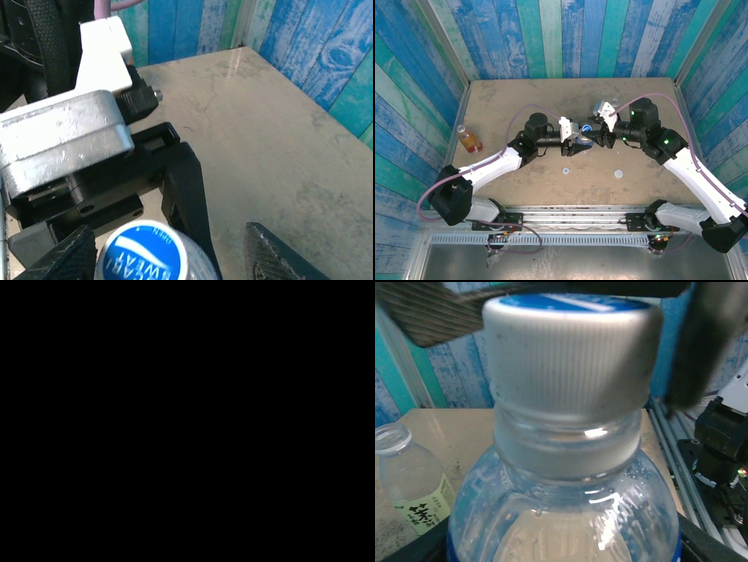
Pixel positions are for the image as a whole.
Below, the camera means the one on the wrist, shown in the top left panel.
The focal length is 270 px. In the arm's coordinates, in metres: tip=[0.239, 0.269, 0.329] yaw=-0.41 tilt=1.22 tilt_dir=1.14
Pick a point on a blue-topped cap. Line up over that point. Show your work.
Blue-topped cap: pixel (143, 275)
Spot straight below the gripper: (170, 237)
Error right in the image ≈ -0.008 m
Error up in the image ≈ -0.014 m
Image right, in the arm's axes = (cos(yaw), sin(yaw)) = (cos(-0.41), sin(-0.41)) = (0.917, -0.399)
Image up, in the arm's axes = (-sin(yaw), cos(yaw)) = (0.399, 0.917)
Move = error right * image right + error up * image up = -0.008 * (0.917, -0.399) + (-0.014) * (0.399, 0.917) = (-0.013, -0.010) m
Goal = tip + move = (0.239, 0.269) + (-0.013, -0.010) = (0.226, 0.259) m
Length of the move = sqrt((-0.013)^2 + (-0.010)^2) = 0.016 m
Lined up already (within 0.02 m)? 0.016 < 0.02, so yes
